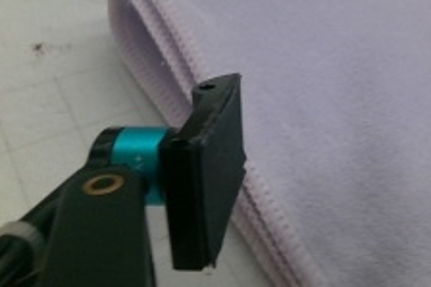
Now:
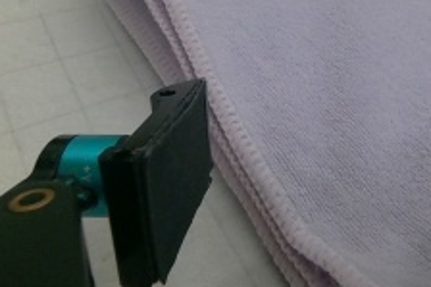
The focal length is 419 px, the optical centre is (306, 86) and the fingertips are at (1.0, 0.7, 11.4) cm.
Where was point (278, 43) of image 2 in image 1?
[304, 107]
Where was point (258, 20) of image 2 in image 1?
[283, 82]
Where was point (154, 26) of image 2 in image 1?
[177, 89]
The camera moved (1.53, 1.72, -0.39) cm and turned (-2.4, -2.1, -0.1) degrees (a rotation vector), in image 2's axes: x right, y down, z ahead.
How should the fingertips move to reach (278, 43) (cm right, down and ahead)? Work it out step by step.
Same point in image 1: (304, 107)
Lens distortion: small
Without the rotation = (304, 107) rotated by (2.4, 2.1, 0.1) degrees = (319, 89)
Parallax in y = 89 - 43 = 46 px
Pixels from centre = 89 - 86 = 3 px
Depth = (focal length * move down - pixels from centre * move ahead) / parallax = (419 * 1.72 - 3 * (-0.39)) / 46 = (720.68 - (-1.17)) / 46 = 721.85 / 46 = 15.7 cm
Right of the camera = (x - centre x) * depth / focal length = (278 - 306) * 15.7 / 419 = -1.0 cm
Down from the camera = (y - centre y) * depth / focal length = (43 - 86) * 15.7 / 419 = -1.6 cm
Offset = (right, down, depth) - fingertips = (-1.0, -1.6, 15.7) - (1.0, 0.7, 11.4) = (-2.0, -2.3, 4.3) cm
Between the fingers? no
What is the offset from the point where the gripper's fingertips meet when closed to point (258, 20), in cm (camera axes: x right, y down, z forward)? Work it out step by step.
Same point in image 1: (283, 82)
Lens distortion: small
Without the rotation = (283, 82) rotated by (2.4, 2.1, 0.1) degrees = (298, 64)
Parallax in y = 64 - 20 = 44 px
Pixels from centre = 64 - 86 = -22 px
Depth = (focal length * move down - pixels from centre * move ahead) / parallax = (419 * 1.72 - (-22) * (-0.39)) / 44 = (720.68 - 8.58) / 44 = 712.1 / 44 = 16.2 cm
Right of the camera = (x - centre x) * depth / focal length = (258 - 306) * 16.2 / 419 = -1.9 cm
Down from the camera = (y - centre y) * depth / focal length = (20 - 86) * 16.2 / 419 = -2.6 cm
Offset = (right, down, depth) - fingertips = (-1.9, -2.6, 16.2) - (1.0, 0.7, 11.4) = (-2.9, -3.3, 4.8) cm
Between the fingers? no
